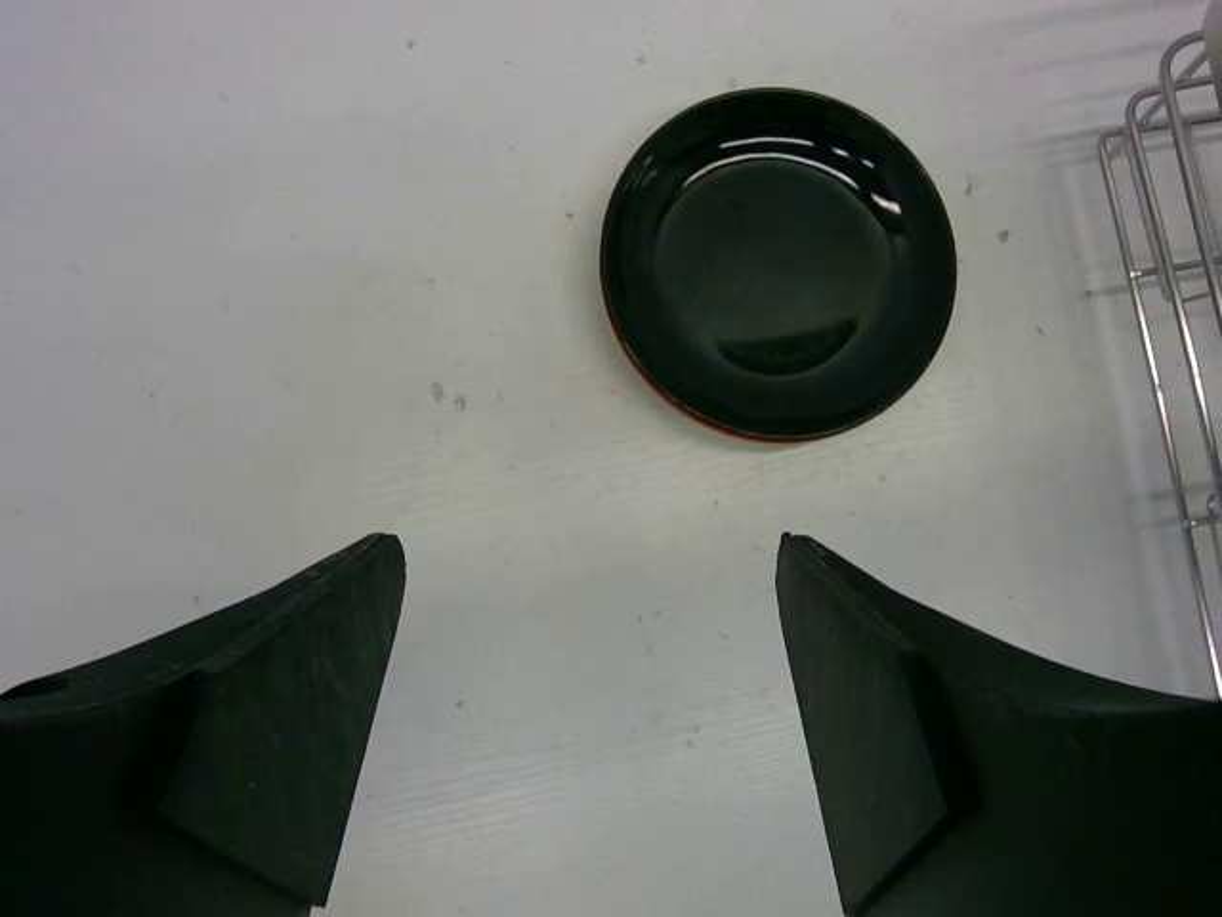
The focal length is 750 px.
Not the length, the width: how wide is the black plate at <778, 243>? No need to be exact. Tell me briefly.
Best guess: 15 cm.
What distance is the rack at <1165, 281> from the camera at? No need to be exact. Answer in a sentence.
It's roughly 33 cm from the lens.
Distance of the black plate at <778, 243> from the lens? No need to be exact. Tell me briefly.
Close to 32 cm.
